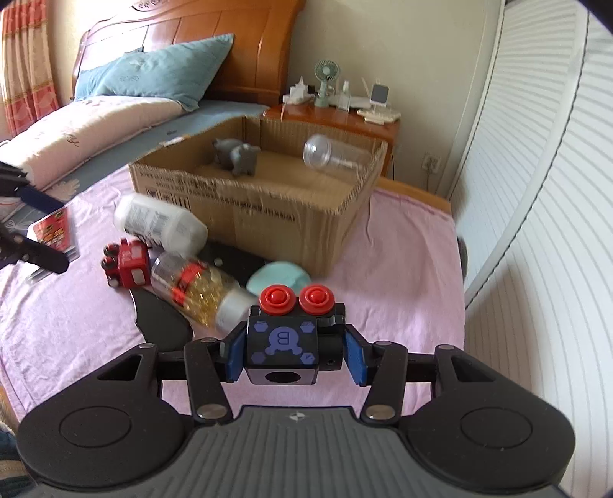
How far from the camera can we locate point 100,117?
2.082 feet

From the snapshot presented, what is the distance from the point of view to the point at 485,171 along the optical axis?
771 millimetres

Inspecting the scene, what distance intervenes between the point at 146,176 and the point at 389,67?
1.17 metres

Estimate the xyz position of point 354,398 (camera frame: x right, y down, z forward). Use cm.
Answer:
(4.2, 9.8, 18.6)

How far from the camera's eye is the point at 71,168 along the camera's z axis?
580 millimetres

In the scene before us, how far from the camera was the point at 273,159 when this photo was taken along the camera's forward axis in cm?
43.8

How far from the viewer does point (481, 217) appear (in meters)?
0.76

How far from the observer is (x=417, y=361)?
0.271ft

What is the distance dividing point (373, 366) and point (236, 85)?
129.7cm

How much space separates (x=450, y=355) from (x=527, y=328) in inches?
16.09

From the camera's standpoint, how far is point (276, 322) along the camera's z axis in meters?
0.12

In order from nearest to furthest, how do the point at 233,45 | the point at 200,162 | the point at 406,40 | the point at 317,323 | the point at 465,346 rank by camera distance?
the point at 317,323 < the point at 200,162 < the point at 465,346 < the point at 406,40 < the point at 233,45

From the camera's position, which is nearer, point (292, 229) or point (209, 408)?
point (209, 408)

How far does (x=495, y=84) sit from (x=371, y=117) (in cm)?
53.9

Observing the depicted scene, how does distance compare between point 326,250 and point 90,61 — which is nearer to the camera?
point 326,250

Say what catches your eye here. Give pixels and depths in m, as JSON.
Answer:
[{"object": "red toy truck", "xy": [128, 264], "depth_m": 0.228}, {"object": "black insole", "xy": [161, 318], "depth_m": 0.210}, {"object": "pink sheet", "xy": [402, 268], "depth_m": 0.290}, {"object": "cardboard box", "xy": [268, 215], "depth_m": 0.239}, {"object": "black toy block", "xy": [284, 345], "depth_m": 0.115}, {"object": "white bottle", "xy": [161, 226], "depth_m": 0.228}]

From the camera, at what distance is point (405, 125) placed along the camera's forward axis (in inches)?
44.03

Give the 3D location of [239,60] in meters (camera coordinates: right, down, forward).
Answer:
(-0.245, -0.866, 0.982)
